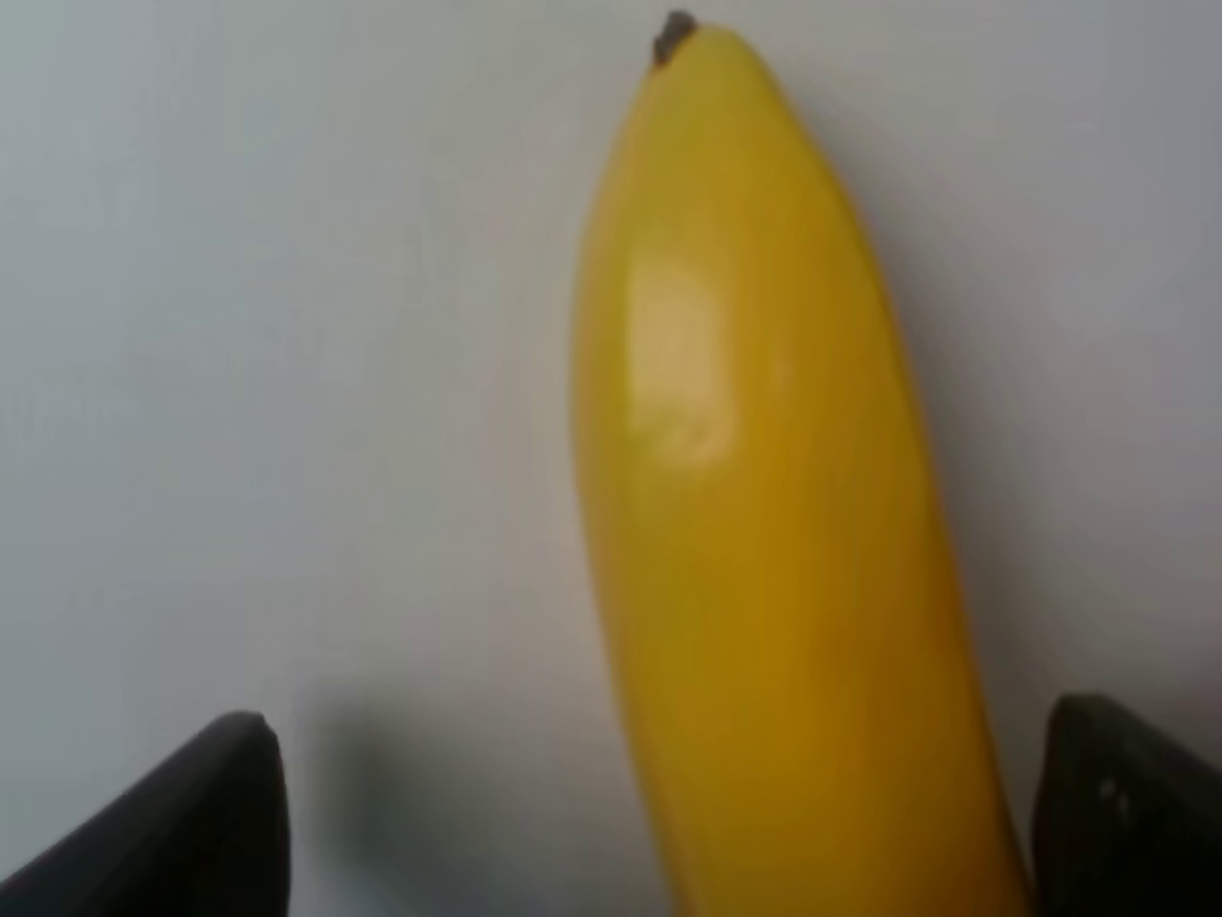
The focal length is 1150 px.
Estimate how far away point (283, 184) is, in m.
0.124
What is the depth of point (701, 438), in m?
0.103
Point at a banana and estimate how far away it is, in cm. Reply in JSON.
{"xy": [774, 568], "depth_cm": 10.2}
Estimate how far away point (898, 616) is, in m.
0.104
